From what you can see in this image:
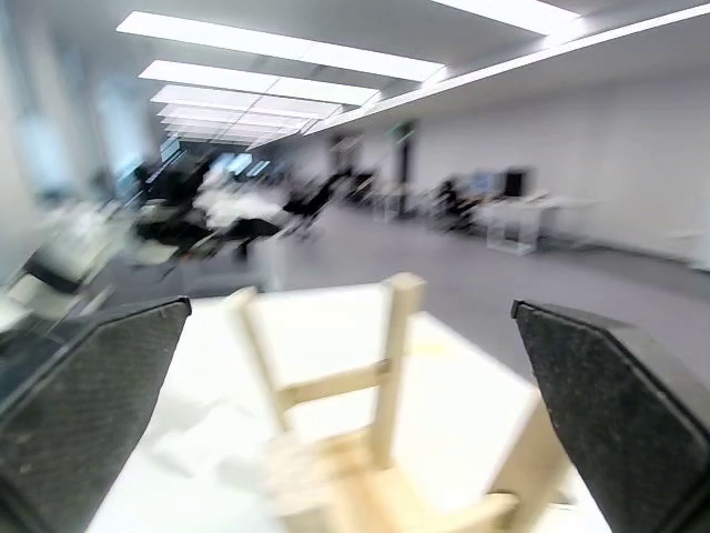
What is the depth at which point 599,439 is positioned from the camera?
2.85 inches

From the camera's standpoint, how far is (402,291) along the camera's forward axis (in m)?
0.287

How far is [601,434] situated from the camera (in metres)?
0.072

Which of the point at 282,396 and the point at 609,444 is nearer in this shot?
the point at 609,444

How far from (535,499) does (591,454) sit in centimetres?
21.7

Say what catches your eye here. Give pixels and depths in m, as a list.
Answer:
- stool (366, 445): 0.414 m

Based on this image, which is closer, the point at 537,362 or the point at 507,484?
the point at 537,362

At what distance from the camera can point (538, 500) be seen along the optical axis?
239 millimetres

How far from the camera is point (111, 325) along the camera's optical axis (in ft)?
0.246

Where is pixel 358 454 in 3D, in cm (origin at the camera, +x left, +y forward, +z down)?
(-0.7, 40.8, 20.4)

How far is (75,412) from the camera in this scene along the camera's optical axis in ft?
0.225

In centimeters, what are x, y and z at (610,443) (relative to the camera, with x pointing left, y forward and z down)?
(-5.4, 7.0, 3.3)

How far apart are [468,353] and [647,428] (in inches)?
24.32

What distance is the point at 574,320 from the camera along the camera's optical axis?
78mm

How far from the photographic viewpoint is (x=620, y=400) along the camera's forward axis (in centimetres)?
6.7

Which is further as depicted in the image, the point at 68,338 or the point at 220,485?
the point at 220,485
